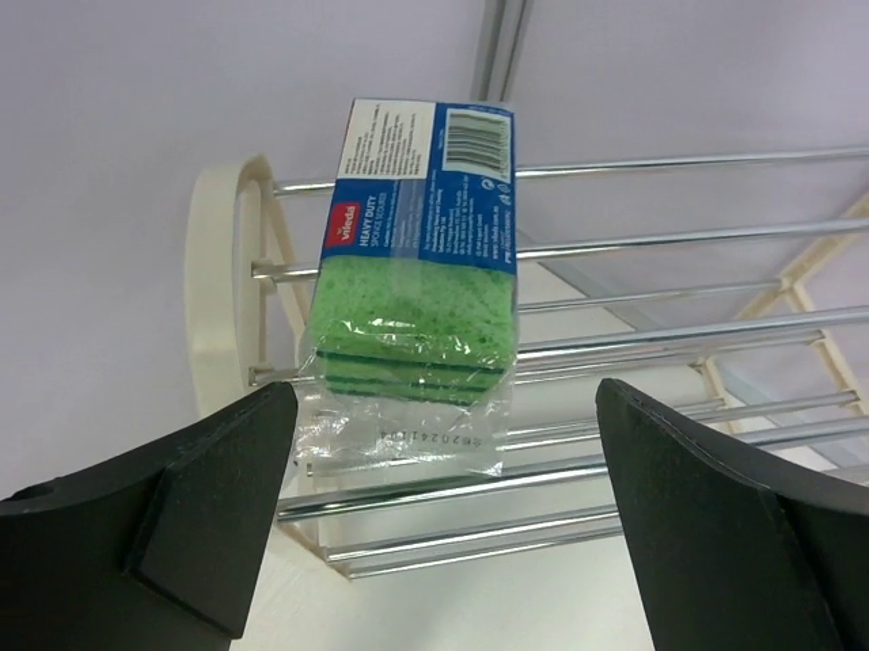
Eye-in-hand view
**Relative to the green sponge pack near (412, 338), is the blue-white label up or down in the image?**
up

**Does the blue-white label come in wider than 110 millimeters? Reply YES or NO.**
NO

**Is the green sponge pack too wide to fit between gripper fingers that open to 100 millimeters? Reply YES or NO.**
NO

